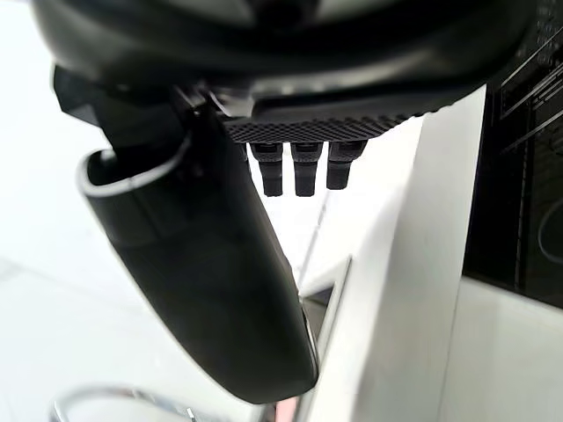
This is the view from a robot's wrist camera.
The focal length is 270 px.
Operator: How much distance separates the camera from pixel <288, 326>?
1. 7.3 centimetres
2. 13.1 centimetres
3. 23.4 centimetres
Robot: 1.
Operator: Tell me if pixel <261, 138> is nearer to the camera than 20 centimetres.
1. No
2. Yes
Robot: 2.
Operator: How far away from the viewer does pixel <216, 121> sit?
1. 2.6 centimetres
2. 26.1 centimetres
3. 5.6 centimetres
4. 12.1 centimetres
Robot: 3.
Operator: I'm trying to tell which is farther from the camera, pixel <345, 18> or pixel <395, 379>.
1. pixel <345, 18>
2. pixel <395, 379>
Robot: 2.
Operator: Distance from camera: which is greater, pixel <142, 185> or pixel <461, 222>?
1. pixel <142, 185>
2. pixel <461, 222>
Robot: 2.
